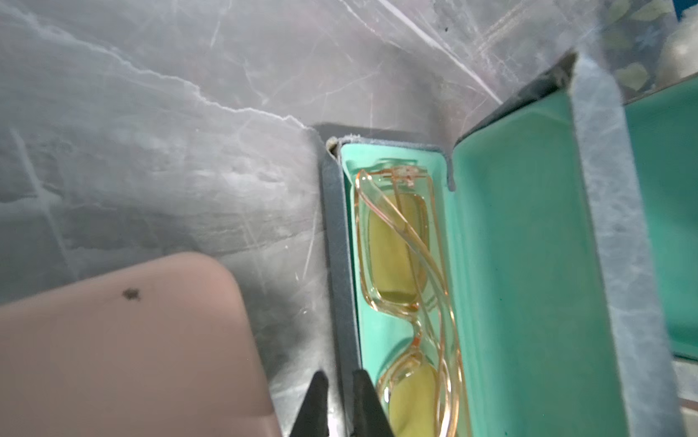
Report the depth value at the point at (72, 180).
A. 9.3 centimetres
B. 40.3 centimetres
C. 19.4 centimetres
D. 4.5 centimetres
A.
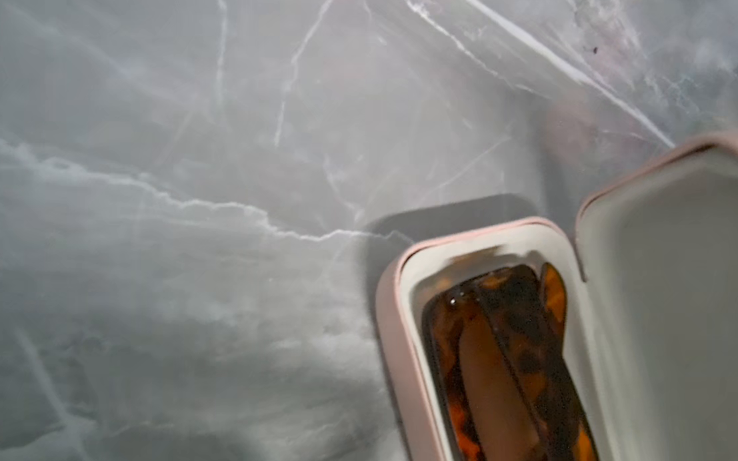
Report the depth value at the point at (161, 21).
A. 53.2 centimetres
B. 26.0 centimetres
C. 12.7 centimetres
C.
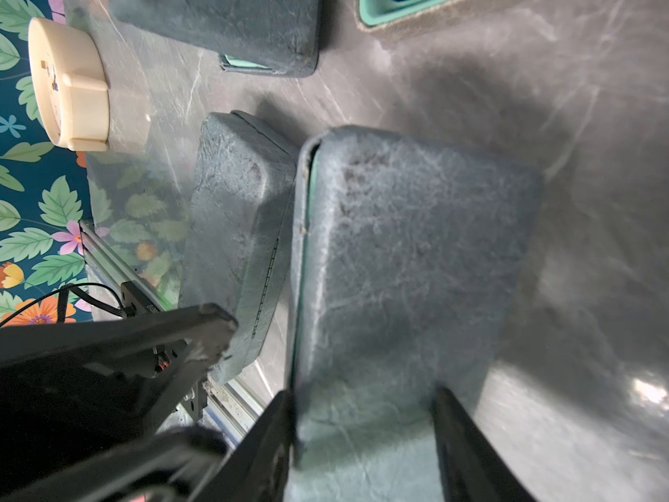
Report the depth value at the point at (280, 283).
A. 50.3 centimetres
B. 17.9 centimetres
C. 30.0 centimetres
B.
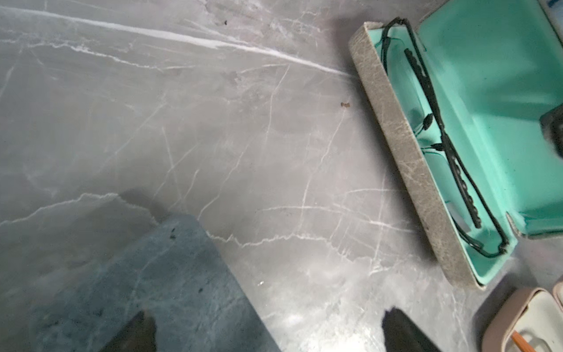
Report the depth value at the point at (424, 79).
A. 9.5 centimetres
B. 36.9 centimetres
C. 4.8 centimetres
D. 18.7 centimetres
D.
